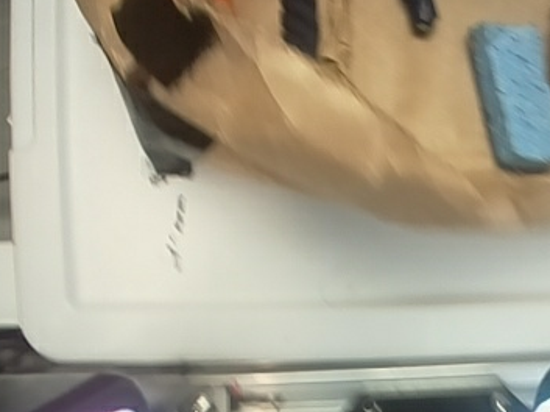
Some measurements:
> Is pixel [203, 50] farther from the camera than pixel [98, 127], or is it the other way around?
Pixel [98, 127] is further.
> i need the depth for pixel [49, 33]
Somewhere near 0.276 m.
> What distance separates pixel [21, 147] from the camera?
Roughly 0.277 m.
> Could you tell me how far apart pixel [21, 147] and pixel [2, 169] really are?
0.021 m or so.
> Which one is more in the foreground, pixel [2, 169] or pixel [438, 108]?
Pixel [438, 108], by the look of it.
